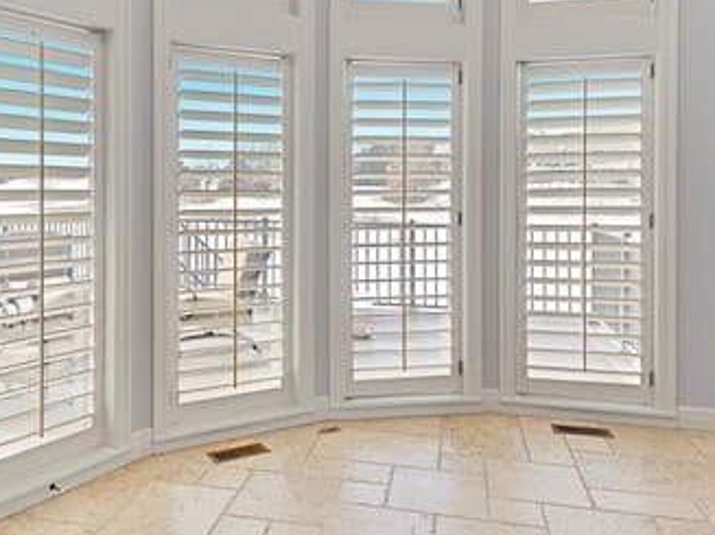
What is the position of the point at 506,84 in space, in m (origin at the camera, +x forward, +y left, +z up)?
(4.23, -0.81, 1.02)

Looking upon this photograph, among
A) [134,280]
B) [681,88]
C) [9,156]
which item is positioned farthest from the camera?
[681,88]

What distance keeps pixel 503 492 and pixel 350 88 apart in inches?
83.7

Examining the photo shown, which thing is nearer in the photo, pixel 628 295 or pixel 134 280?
pixel 134 280

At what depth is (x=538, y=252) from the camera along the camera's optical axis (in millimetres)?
4329

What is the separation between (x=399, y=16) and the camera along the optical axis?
412 centimetres

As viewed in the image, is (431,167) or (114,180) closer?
(114,180)

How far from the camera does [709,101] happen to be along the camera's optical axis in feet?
13.4

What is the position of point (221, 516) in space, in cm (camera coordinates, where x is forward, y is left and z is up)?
(305, 53, -96)

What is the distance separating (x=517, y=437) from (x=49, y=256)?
246 centimetres

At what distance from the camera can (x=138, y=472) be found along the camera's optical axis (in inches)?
136

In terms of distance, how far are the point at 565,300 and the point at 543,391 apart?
529 mm

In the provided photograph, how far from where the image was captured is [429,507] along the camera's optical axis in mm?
3211

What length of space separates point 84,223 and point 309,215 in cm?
124

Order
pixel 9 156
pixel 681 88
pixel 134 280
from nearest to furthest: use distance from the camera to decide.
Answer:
pixel 9 156
pixel 134 280
pixel 681 88

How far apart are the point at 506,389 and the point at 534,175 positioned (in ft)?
3.93

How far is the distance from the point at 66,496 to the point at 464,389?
2205mm

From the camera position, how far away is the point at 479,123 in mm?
4255

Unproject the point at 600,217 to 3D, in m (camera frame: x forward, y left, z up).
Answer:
(4.26, -1.29, 0.28)

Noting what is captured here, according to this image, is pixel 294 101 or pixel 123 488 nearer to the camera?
pixel 123 488

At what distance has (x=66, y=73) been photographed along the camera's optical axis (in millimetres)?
3014

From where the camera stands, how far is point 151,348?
11.8 feet

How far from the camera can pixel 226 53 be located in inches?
146
